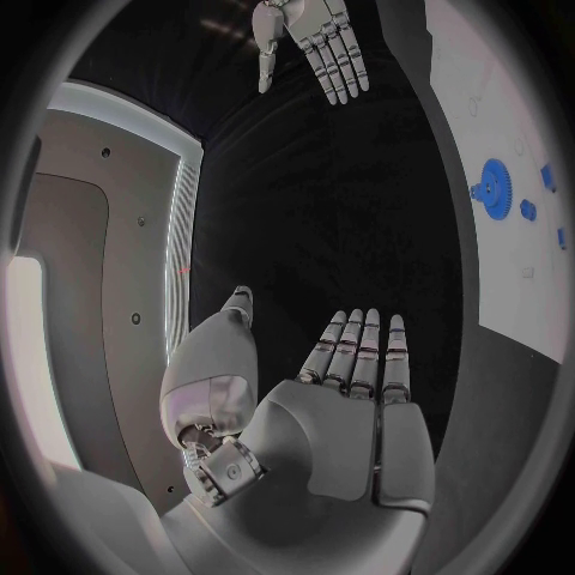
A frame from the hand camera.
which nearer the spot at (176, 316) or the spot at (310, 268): the spot at (310, 268)
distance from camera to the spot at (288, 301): 71 centimetres
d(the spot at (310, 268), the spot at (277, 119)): 76 centimetres
